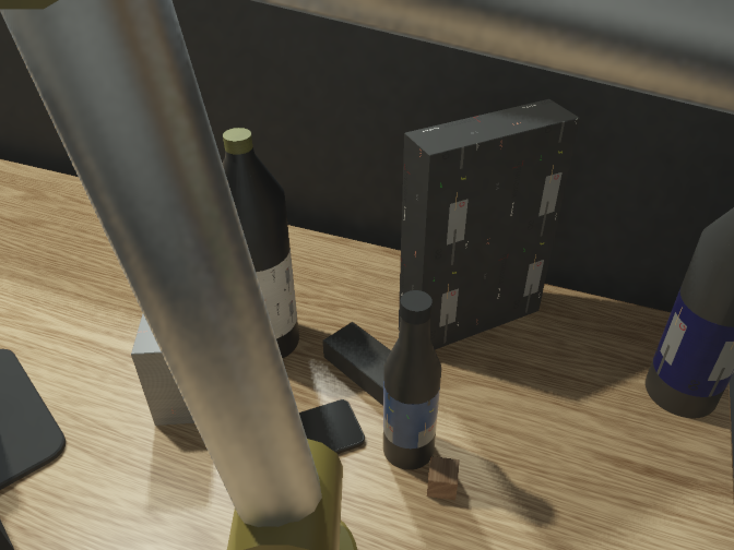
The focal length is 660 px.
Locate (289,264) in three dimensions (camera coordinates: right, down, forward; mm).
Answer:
(-95, -13, 820)

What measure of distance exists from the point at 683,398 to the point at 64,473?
0.724m

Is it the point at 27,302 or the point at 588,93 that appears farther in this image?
the point at 27,302

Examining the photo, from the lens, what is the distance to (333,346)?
855 millimetres

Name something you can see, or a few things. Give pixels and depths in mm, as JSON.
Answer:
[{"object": "box", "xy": [483, 214], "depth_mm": 781}, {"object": "block", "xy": [442, 478], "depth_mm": 705}, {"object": "bottle", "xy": [411, 387], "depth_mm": 662}]

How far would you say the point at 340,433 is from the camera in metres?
0.781

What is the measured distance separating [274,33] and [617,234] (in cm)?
57.3

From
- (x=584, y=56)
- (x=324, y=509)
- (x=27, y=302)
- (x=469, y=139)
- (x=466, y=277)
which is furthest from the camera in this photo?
(x=27, y=302)

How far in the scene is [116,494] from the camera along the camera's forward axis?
732 millimetres

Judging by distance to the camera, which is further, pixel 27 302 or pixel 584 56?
pixel 27 302

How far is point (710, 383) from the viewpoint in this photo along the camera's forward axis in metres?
0.760

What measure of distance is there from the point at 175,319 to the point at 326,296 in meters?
0.599

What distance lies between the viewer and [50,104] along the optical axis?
30.9cm

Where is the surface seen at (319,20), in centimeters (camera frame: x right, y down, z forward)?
(-6.5, -35.3, 92.0)

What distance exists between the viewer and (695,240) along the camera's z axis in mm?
908

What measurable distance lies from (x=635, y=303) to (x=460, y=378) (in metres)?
0.340

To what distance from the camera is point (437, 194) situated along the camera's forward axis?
730 mm

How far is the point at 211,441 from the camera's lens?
1.534 feet
